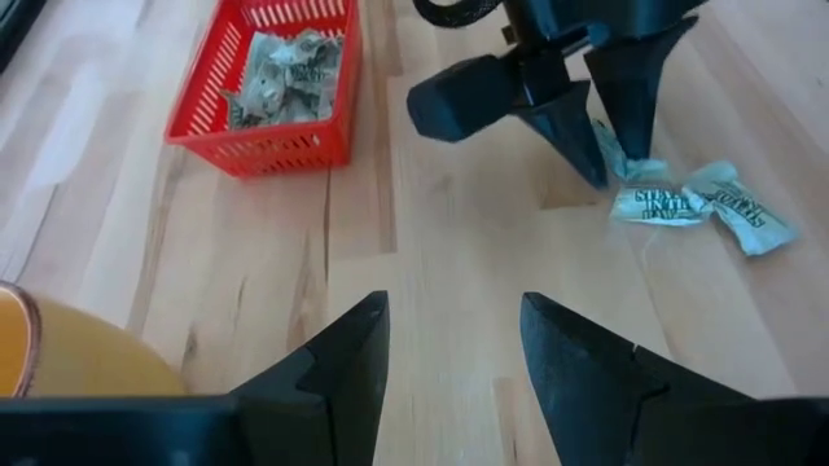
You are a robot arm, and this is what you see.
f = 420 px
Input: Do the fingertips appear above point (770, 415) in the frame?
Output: yes
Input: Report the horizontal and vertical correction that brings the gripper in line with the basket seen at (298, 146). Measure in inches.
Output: left 3.4 inches, up 0.8 inches
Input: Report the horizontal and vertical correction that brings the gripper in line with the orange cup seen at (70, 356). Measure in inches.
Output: left 5.5 inches, down 1.5 inches
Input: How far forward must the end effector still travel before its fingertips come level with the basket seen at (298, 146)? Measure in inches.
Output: approx. 6.6 inches
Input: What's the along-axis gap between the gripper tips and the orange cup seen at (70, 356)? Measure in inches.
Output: approx. 1.3 inches
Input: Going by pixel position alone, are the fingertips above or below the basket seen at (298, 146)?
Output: below
